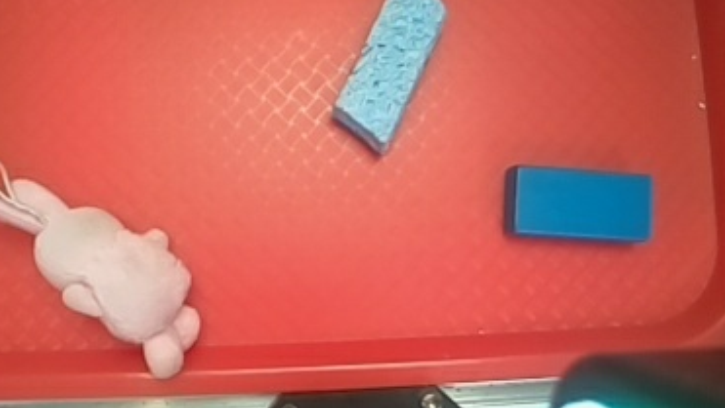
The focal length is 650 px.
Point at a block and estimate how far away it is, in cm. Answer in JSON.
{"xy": [372, 106], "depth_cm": 26.5}
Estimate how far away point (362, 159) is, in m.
0.28
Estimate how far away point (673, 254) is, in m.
0.28
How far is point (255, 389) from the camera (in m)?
0.26
